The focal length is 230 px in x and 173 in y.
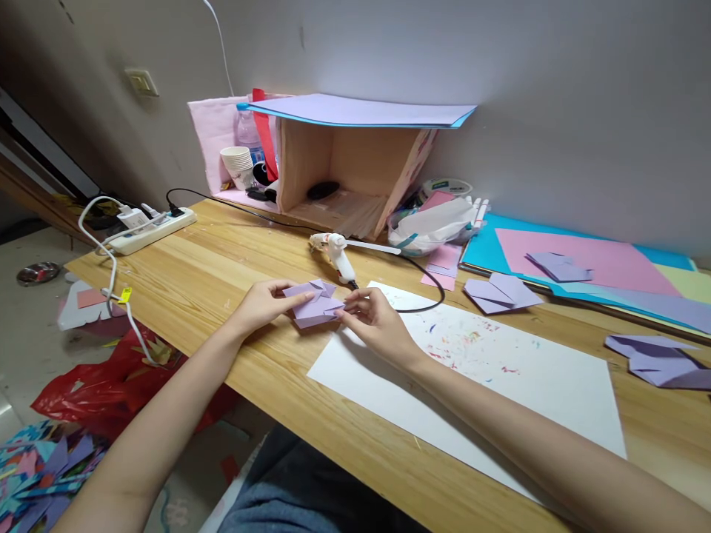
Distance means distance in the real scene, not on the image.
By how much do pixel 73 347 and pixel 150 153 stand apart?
120.3 centimetres

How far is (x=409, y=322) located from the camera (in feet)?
1.197

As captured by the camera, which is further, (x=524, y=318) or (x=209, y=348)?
(x=524, y=318)

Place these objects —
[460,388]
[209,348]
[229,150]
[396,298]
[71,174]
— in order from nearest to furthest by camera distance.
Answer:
[209,348], [460,388], [396,298], [229,150], [71,174]

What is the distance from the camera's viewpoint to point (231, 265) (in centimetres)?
38.7

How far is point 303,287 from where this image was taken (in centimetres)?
31.6

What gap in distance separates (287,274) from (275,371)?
0.625 feet

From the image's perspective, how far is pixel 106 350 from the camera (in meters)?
0.822

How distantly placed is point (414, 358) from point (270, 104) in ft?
1.680

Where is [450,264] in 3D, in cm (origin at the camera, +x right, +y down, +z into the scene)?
(15.7, -0.5, 46.4)

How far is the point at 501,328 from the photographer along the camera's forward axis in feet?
1.262

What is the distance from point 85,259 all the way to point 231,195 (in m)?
0.365

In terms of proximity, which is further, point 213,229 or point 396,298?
point 213,229

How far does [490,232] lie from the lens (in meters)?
0.520

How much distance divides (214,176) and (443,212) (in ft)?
1.713

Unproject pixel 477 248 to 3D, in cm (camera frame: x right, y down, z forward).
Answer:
(20.9, -4.5, 48.9)

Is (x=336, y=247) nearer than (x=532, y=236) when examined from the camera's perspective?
Yes

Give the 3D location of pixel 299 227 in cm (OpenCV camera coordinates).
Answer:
(-12.1, -11.3, 49.0)

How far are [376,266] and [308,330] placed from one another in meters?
0.193

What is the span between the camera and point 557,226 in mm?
539

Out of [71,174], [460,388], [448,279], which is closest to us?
[460,388]

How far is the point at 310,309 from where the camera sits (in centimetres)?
31.5

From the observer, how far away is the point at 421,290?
41.0 cm
